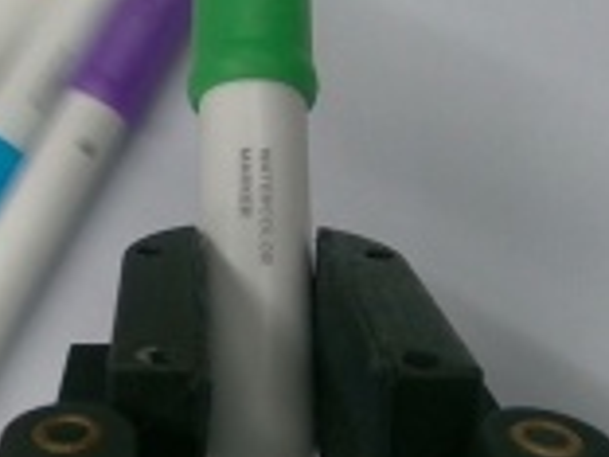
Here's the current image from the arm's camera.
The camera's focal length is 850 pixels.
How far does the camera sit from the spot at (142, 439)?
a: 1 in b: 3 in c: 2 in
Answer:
b
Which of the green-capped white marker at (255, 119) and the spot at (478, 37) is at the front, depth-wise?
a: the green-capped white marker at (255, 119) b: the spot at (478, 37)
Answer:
a
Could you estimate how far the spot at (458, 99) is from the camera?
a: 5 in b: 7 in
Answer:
b
